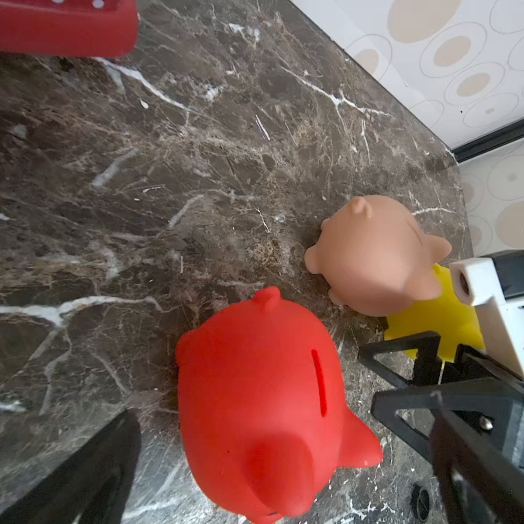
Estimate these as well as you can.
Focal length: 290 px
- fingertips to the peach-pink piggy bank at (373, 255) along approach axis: 179 millimetres
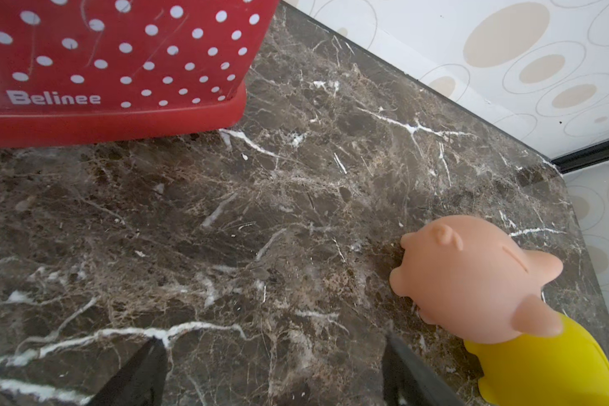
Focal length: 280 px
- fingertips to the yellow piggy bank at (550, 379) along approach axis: 95 millimetres
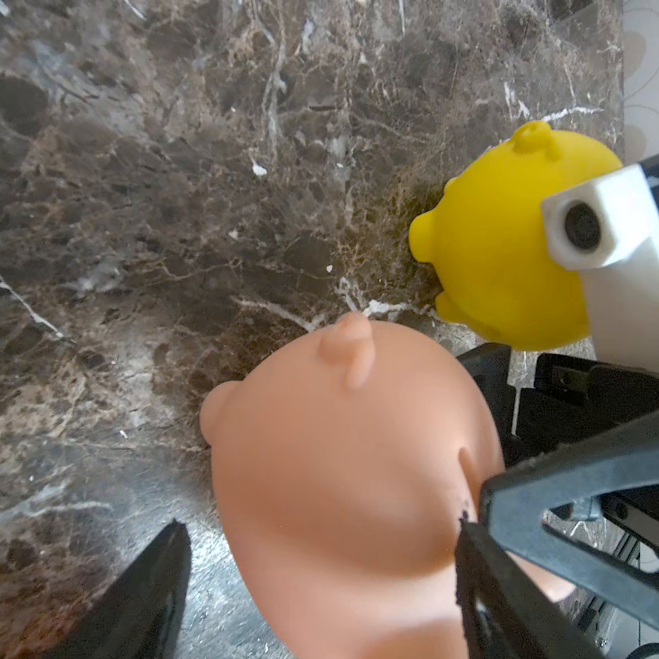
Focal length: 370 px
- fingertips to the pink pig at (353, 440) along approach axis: 18 millimetres
